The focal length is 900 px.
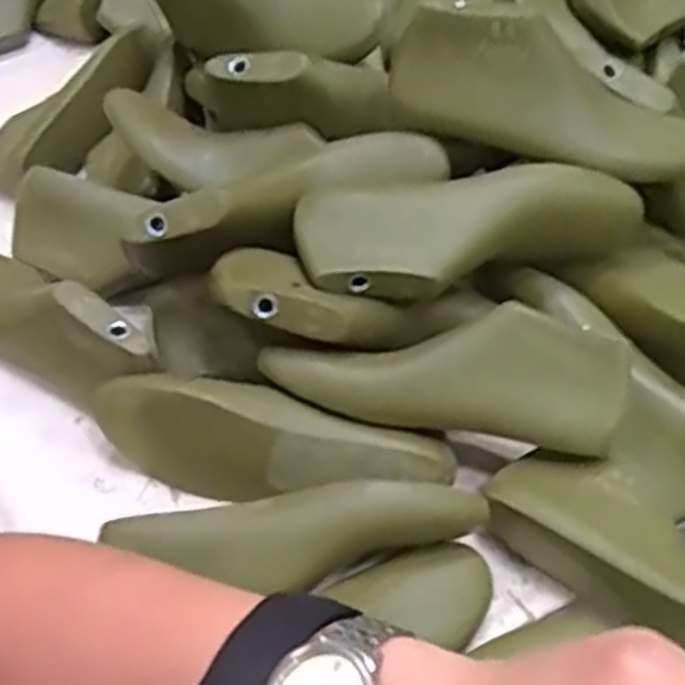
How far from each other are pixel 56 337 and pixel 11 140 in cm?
28.5

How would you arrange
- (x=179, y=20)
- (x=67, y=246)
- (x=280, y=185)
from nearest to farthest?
(x=280, y=185) → (x=67, y=246) → (x=179, y=20)

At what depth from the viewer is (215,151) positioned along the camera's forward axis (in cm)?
77.7

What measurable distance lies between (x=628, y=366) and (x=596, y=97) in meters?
0.208

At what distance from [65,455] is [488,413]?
0.319 m

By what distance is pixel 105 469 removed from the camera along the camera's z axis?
0.663 metres

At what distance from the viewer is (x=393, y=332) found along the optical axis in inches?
25.51

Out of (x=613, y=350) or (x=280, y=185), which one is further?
(x=280, y=185)

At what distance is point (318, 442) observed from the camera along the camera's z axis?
0.620m

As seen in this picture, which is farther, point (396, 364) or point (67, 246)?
point (67, 246)

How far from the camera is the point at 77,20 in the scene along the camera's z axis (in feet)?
3.363

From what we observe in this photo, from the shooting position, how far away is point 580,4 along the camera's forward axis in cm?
91.8

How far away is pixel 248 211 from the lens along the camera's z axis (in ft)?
2.201

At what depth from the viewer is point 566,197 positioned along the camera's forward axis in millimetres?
658

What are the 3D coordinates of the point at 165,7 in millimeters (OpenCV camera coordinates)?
(-165, -308, 872)

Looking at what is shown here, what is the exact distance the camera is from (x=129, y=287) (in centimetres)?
77.6

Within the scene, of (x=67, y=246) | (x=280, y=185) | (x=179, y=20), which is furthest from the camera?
(x=179, y=20)

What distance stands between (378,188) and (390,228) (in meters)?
0.047

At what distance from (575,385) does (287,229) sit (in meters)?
0.239

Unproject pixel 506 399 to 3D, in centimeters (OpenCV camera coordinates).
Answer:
(11.3, 4.0, 62.3)

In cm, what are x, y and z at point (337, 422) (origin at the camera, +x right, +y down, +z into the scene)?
(-0.3, 5.6, 62.6)

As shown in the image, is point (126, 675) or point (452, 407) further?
point (452, 407)

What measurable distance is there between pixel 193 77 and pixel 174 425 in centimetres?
39.6
